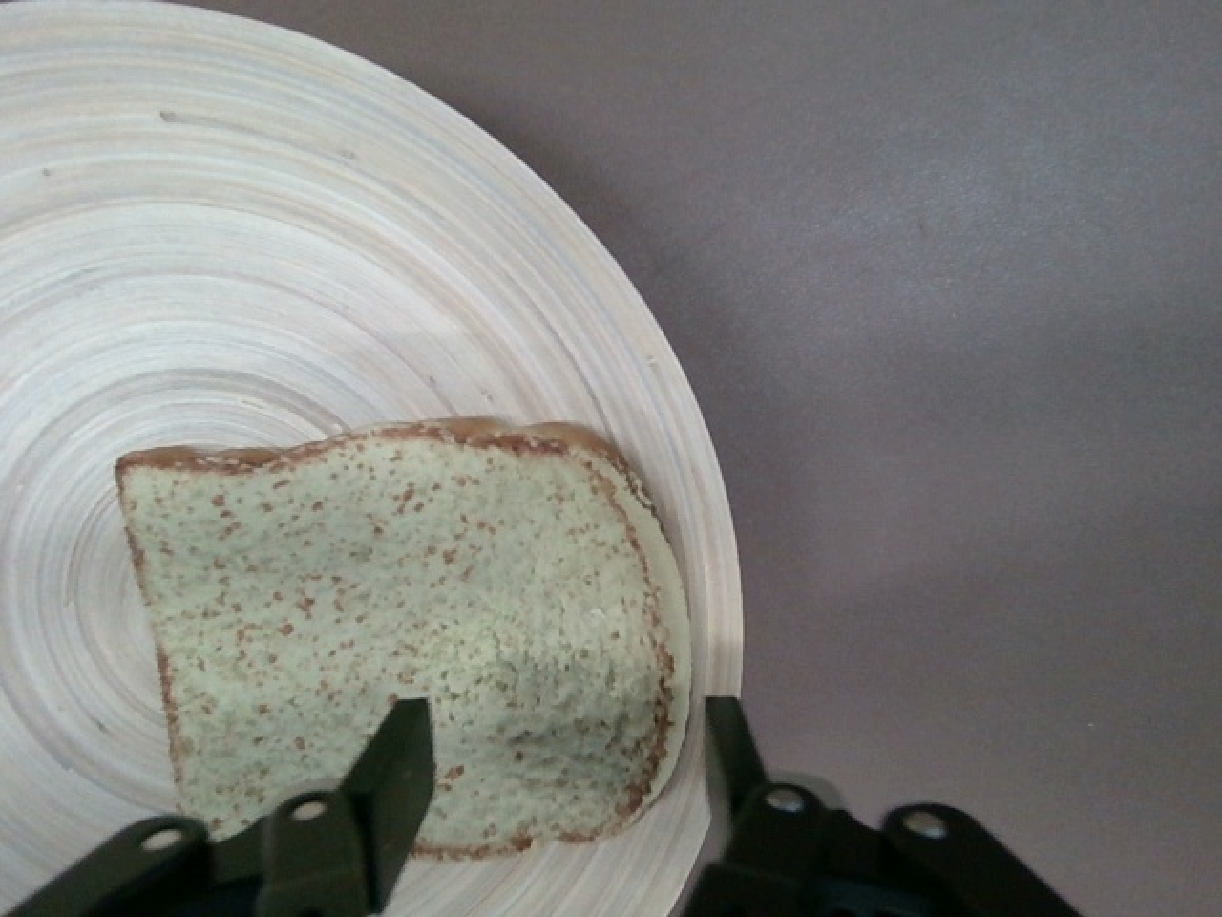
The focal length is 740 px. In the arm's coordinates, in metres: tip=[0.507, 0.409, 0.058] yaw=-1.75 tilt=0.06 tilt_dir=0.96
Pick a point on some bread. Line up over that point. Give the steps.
Bread: pixel (482, 568)
Spot straight below the gripper: (569, 724)
Gap right in the image ≈ -0.018 m
Gap up in the image ≈ 0.036 m
Image right, in the arm's axes = (cos(yaw), sin(yaw)) = (cos(-1.75), sin(-1.75)) = (-0.178, -0.984)
Image up, in the arm's axes = (-sin(yaw), cos(yaw)) = (0.984, -0.178)
Move = gap right · image right + gap up · image up = -0.018 · (-0.178, -0.984) + 0.036 · (0.984, -0.178) = (0.039, 0.011) m
New position = tip + move = (0.507, 0.409) + (0.039, 0.011) = (0.546, 0.420) m
Distance to move = √(0.039² + 0.011²) = 0.041 m
Lined up already (within 0.02 m)? 0.041 ≥ 0.02, so no
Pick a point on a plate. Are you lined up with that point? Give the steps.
Plate: pixel (264, 247)
Spot straight below the gripper: (569, 724)
Gap right in the image ≈ -0.077 m
Gap up in the image ≈ 0.112 m
Image right, in the arm's axes = (cos(yaw), sin(yaw)) = (cos(-1.75), sin(-1.75)) = (-0.178, -0.984)
Image up, in the arm's axes = (-sin(yaw), cos(yaw)) = (0.984, -0.178)
Move = gap right · image right + gap up · image up = -0.077 · (-0.178, -0.984) + 0.112 · (0.984, -0.178) = (0.124, 0.056) m
New position = tip + move = (0.507, 0.409) + (0.124, 0.056) = (0.631, 0.465) m
Distance to move = √(0.124² + 0.056²) = 0.136 m
Lined up (within 0.02 m)? 0.136 ≥ 0.02, so no
